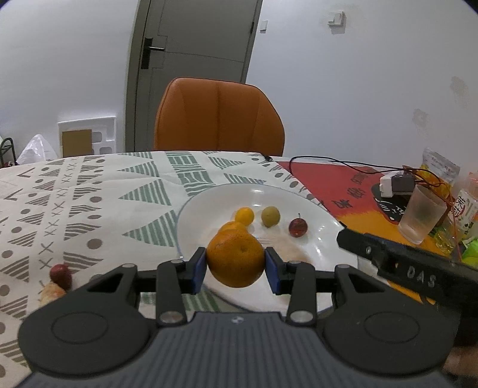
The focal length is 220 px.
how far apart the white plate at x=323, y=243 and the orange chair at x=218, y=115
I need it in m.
roughly 0.609 m
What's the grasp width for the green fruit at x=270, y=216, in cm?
roughly 2.6 cm
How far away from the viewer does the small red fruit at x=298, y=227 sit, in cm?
roughly 27.7 cm
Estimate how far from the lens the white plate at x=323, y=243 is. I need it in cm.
roughly 26.3 cm
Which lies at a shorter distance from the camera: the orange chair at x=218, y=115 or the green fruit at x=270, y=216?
the green fruit
